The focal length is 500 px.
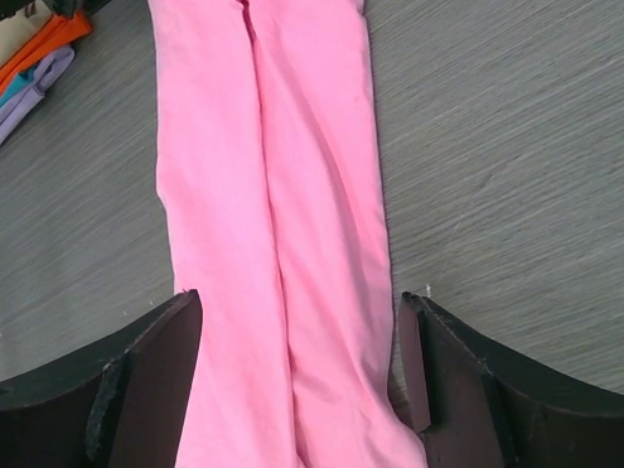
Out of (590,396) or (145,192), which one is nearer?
(590,396)

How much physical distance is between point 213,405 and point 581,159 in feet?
1.00

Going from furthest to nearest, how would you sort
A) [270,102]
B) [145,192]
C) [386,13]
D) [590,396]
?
[145,192] > [270,102] > [386,13] > [590,396]

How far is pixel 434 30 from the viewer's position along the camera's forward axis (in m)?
0.34

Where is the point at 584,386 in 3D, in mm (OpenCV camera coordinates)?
(46, 26, 81)

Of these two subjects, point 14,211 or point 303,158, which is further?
point 14,211

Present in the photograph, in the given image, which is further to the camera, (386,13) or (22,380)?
(386,13)

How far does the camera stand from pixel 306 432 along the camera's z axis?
0.34m

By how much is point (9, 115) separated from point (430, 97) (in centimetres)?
46.5

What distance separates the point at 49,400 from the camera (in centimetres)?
7.0

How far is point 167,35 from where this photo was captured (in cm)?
44.4

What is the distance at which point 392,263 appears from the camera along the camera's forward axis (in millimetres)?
336

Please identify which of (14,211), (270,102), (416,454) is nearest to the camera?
(416,454)

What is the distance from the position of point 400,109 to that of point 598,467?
1.038 feet

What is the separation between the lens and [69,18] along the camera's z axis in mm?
438

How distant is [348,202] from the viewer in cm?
34.7

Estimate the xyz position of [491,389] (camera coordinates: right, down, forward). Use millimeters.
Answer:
(30, 26, 82)

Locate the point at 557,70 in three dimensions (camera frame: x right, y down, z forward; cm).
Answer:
(14.9, -9.9, 30.1)

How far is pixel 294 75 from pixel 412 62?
0.298 ft

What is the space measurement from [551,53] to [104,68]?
16.29 inches

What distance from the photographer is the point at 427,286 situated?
1.060 ft

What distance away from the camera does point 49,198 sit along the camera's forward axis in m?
0.52

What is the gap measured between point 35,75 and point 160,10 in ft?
0.57
